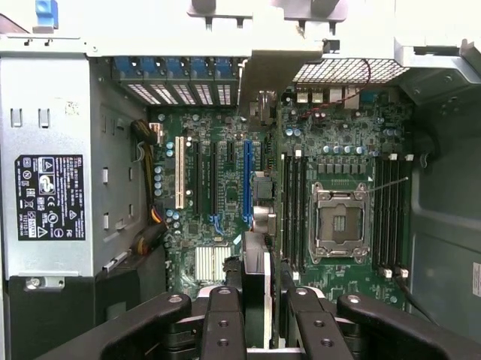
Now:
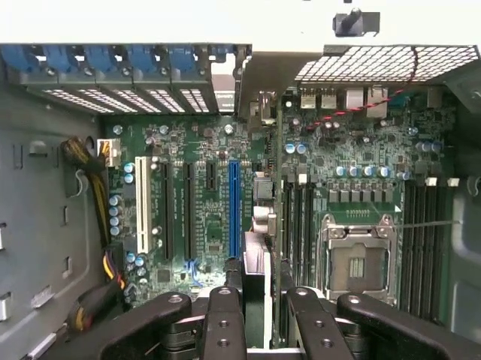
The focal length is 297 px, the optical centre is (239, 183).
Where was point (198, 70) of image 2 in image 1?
[232, 72]
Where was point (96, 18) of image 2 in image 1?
[181, 42]
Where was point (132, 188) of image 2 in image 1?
[172, 161]
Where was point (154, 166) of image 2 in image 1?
[189, 144]
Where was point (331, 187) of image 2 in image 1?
[320, 162]
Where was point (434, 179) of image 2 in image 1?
[395, 155]
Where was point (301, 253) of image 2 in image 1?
[297, 211]
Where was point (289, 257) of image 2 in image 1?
[288, 215]
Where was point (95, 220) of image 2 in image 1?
[144, 184]
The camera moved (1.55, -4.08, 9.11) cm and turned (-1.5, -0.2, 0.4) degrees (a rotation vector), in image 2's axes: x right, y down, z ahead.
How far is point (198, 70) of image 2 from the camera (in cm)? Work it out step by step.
In image 1: (232, 72)
Lens distortion: small
With the camera's turn undone = (232, 72) rotated by (1.5, 0.2, -0.4) degrees = (232, 63)
Parallax in x = 232 − 198 = 34 px
Pixels from centre = 232 − 239 = -7 px
Depth = (focal length × move right − pixels from centre × move ahead) ÷ parallax = (297 × 1.55 − (-7) × 9.11) ÷ 34 = (460.35 − (-63.77)) ÷ 34 = 524.12 ÷ 34 = 15.4 cm
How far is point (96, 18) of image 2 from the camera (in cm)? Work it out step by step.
In image 1: (181, 42)
Lens distortion: small
With the camera's turn undone = (181, 42) rotated by (1.5, 0.2, -0.4) degrees = (180, 33)
Parallax in x = 180 − 96 = 84 px
Pixels from centre = 180 − 239 = -59 px
Depth = (focal length × move right − pixels from centre × move ahead) ÷ parallax = (297 × 1.55 − (-59) × 9.11) ÷ 84 = (460.35 − (-537.49)) ÷ 84 = 997.84 ÷ 84 = 11.9 cm
